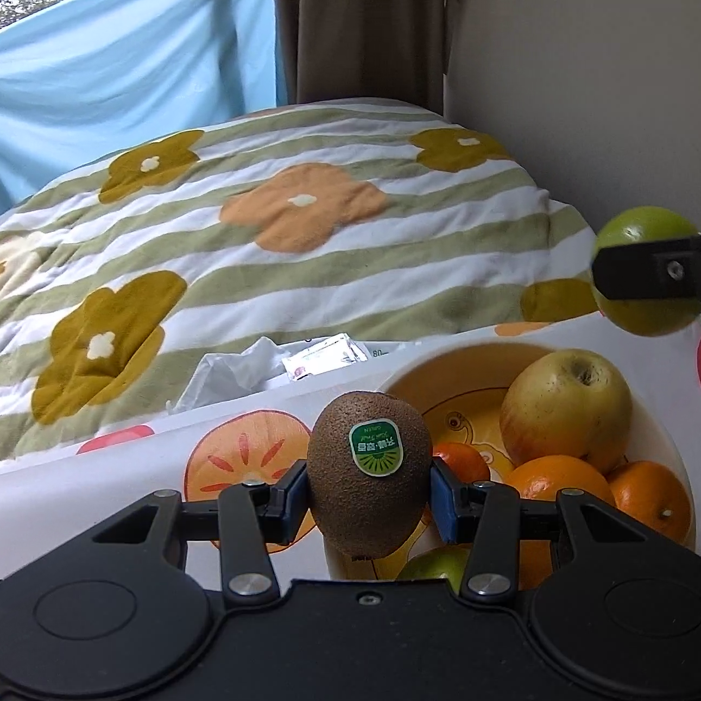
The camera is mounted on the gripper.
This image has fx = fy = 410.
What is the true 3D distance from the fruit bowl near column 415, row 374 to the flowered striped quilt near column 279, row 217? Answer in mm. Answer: Roughly 530 millimeters.
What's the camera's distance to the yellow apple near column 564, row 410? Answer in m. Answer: The yellow apple near column 564, row 410 sits about 0.169 meters away.
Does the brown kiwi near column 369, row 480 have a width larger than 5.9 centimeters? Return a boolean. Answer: False
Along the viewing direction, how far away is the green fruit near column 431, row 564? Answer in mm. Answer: 137 millimeters, roughly.
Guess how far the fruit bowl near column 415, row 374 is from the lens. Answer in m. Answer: Roughly 0.214 meters from the viewpoint.
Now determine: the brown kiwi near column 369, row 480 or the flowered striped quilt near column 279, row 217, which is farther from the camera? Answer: The flowered striped quilt.
